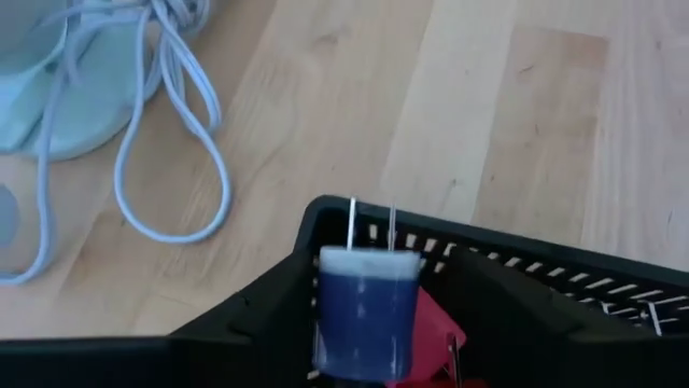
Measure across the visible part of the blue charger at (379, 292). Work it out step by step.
Physical size: about 2.7 cm
Edge pixels: (318, 285), (417, 297)
Apparent size = sqrt((417 - 318)^2 + (297 - 285)^2) = 100 px
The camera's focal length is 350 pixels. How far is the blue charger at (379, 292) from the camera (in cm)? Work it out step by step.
Distance = focal length * physical size / apparent size = 350 * 2.7 / 100 = 9.5 cm
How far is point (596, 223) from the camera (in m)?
0.16
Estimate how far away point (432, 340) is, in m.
0.12
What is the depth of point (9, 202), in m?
0.16
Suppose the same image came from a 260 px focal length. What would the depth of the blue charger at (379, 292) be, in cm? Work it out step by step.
Distance = focal length * physical size / apparent size = 260 * 2.7 / 100 = 7.0 cm
